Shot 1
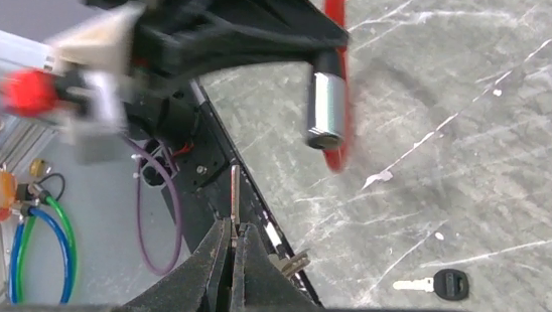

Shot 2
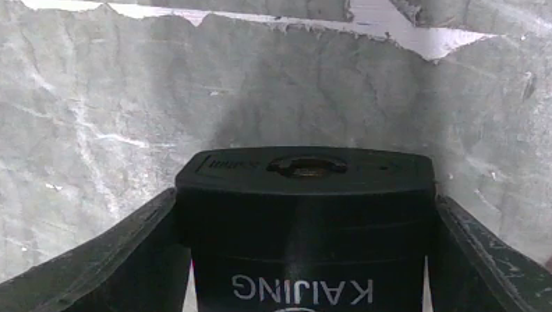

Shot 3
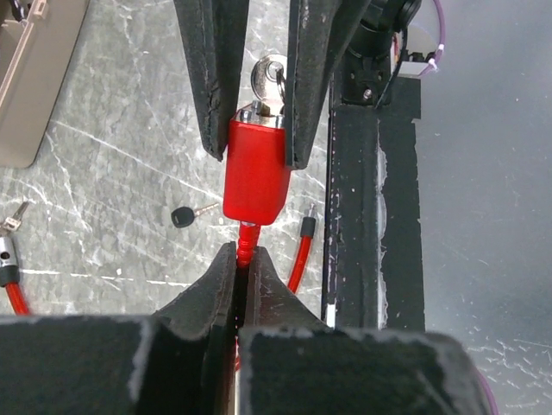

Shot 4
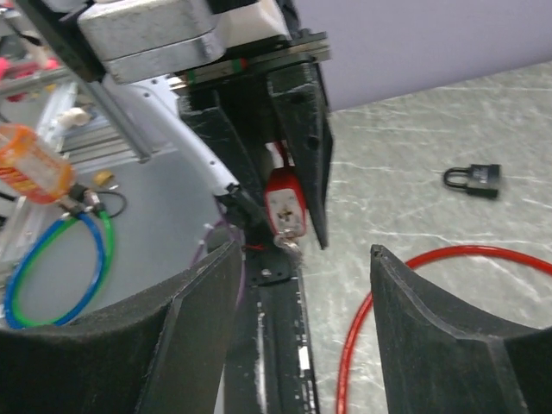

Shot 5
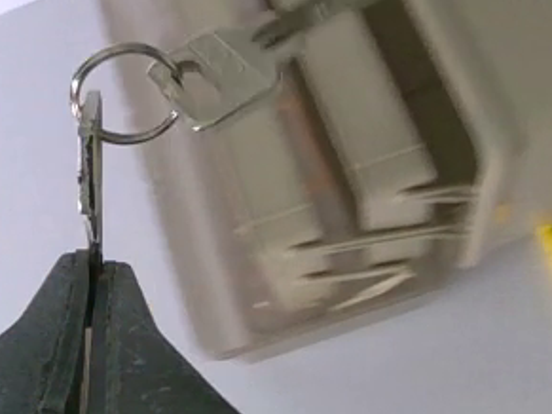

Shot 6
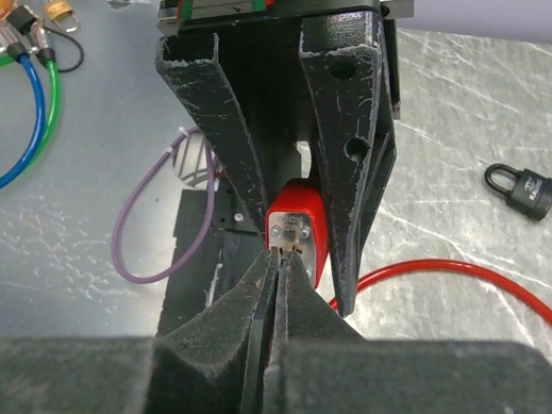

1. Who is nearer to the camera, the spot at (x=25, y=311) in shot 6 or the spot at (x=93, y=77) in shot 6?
The spot at (x=25, y=311) in shot 6.
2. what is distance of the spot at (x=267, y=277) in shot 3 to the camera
~0.105 meters.
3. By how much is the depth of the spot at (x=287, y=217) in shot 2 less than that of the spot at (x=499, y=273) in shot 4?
0.367 meters.
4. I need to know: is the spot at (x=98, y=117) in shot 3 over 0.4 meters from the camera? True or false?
True.
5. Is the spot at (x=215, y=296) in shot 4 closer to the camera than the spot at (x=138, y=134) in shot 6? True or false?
True.
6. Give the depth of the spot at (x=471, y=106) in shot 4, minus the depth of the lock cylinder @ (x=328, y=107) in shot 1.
0.428 meters.
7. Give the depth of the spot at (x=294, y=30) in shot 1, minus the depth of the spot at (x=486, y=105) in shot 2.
0.134 meters.
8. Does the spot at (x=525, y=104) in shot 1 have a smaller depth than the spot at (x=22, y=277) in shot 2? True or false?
False.
